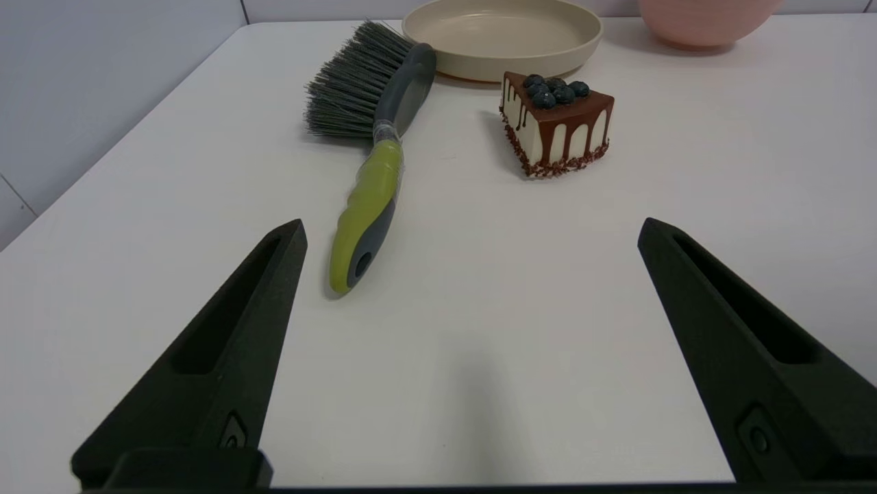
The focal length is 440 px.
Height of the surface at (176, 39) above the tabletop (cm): 3.7
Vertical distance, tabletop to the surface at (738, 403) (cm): 10.0
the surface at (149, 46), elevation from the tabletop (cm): 4.5
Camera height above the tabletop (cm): 17.8
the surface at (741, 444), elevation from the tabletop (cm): 9.6
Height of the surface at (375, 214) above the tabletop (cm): 2.5
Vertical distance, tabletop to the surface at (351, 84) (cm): 3.9
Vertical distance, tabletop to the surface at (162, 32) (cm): 4.9
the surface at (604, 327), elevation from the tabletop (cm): 0.0
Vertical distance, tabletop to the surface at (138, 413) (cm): 11.7
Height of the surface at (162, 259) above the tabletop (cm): 0.0
